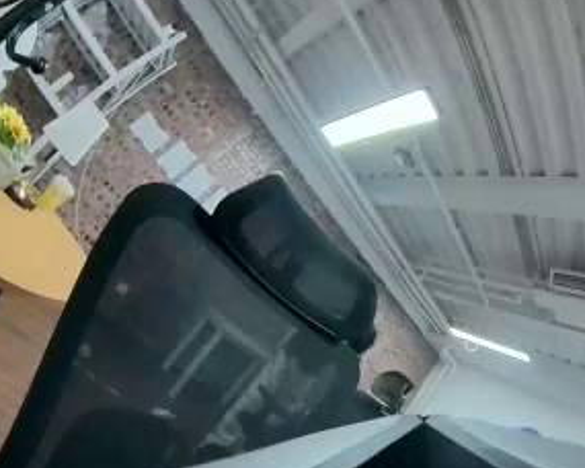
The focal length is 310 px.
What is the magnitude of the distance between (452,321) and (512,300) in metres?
1.152

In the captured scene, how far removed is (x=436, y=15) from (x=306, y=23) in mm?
972

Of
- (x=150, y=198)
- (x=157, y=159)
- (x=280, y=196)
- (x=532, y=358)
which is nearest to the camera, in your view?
(x=150, y=198)

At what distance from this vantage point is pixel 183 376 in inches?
16.44

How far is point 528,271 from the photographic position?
2.149 m

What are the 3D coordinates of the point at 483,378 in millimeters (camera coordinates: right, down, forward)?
(2359, 1933, 3227)

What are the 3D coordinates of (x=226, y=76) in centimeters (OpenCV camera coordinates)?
(-55.4, -118.9, 239.1)

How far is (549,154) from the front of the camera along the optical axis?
1.411m

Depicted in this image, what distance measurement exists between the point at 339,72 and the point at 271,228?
6.925 feet

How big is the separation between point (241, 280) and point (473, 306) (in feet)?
10.799

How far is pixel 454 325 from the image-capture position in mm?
3498

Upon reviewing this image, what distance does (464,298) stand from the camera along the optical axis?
2979 millimetres

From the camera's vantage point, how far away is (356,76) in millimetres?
2112

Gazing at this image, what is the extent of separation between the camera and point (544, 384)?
2.656m

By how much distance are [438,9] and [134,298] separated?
76.06 inches

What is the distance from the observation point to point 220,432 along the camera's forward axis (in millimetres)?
432

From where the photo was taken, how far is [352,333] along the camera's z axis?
21.69 inches

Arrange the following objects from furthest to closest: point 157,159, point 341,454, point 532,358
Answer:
1. point 532,358
2. point 157,159
3. point 341,454

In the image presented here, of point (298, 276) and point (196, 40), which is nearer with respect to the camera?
point (298, 276)

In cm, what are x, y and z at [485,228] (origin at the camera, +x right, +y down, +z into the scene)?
(159.0, -6.2, 224.4)

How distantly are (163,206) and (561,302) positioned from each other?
2865 mm

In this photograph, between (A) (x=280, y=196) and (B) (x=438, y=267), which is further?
(B) (x=438, y=267)

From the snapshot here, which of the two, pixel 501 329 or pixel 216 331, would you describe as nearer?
pixel 216 331
